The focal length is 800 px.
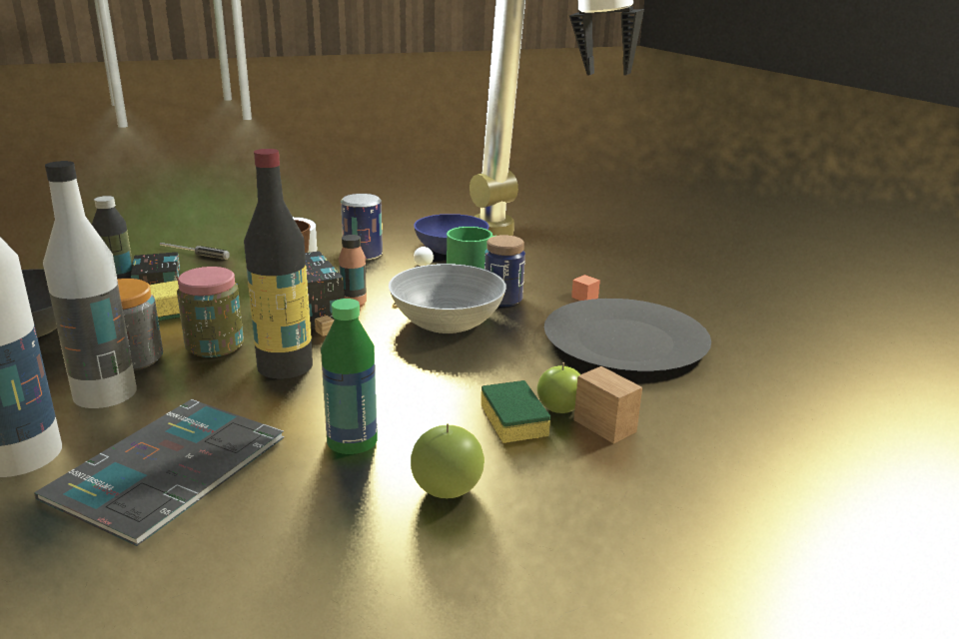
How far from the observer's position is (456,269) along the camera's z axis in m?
1.31

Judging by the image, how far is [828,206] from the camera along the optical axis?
1896mm

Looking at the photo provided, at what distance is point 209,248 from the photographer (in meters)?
1.49

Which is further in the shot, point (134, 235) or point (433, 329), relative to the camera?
point (134, 235)

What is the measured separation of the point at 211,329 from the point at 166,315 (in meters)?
0.17

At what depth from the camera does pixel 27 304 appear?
846mm

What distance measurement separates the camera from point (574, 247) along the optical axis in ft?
5.22

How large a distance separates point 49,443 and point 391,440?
1.248ft

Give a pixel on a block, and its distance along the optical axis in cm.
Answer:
(585, 288), 133.4 cm

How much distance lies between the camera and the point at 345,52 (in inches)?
165.86

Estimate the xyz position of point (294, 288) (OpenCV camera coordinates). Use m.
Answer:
(-0.241, -0.041, 1.041)

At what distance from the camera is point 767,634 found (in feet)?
2.29

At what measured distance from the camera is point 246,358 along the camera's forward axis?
44.62 inches

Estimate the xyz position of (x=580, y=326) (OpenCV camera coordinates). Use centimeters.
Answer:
(15.8, 1.2, 124.5)

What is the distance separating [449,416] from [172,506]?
341 millimetres

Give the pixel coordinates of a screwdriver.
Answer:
(204, 251)

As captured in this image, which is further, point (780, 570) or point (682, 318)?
point (682, 318)

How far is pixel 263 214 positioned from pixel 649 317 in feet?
2.03

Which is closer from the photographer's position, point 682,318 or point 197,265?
point 682,318
